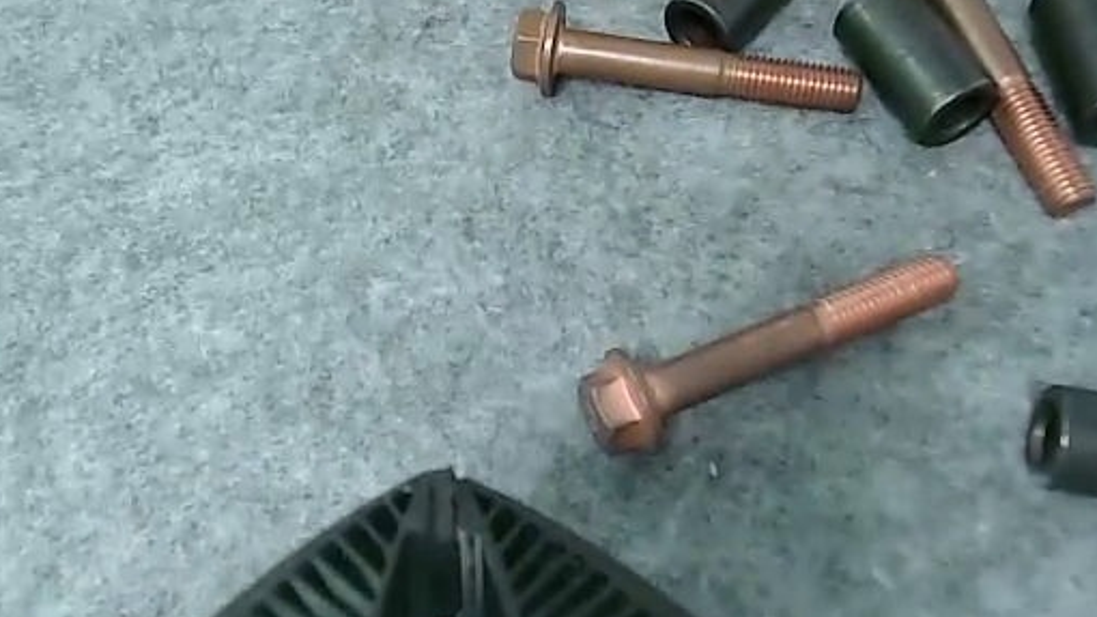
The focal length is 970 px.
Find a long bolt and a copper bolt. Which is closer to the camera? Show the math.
Long bolt: pixel (549, 48), depth ~ 20.9 cm
Copper bolt: pixel (631, 396), depth ~ 16.9 cm
Compare the depths: 16.9 < 20.9
Closer: copper bolt
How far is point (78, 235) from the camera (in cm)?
21.8
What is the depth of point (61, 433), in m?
0.196
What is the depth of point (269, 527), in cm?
18.2
